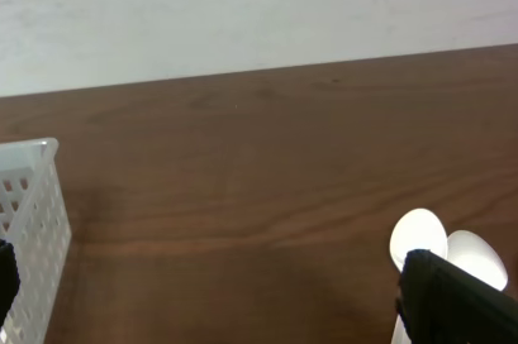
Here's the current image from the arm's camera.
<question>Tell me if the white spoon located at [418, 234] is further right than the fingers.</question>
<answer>yes</answer>
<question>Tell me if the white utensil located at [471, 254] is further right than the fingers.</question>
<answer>yes</answer>
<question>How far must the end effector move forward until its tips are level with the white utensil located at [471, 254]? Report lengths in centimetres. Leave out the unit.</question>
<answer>15</answer>
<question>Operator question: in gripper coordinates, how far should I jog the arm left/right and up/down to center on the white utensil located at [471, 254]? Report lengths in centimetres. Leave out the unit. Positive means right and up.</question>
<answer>(19, -13)</answer>
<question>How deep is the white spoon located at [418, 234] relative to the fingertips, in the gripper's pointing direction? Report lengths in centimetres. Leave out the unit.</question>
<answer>17</answer>
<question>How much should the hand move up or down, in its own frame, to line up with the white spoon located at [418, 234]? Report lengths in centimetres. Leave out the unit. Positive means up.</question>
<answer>-12</answer>
